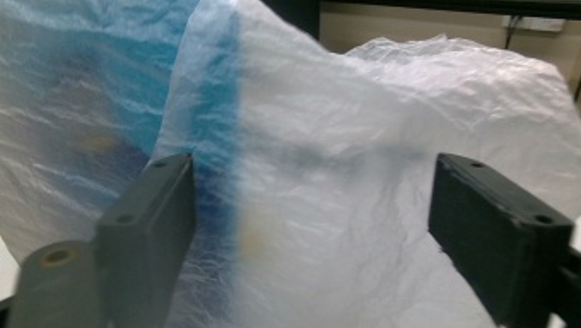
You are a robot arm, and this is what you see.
Of the spot at (340, 17) and the spot at (383, 101), the one with the larger depth is the spot at (340, 17).
From the spot at (340, 17) to the spot at (368, 14) it is fifteen centimetres.
Between the spot at (368, 14) and the spot at (62, 12), the lens is nearest to the spot at (62, 12).
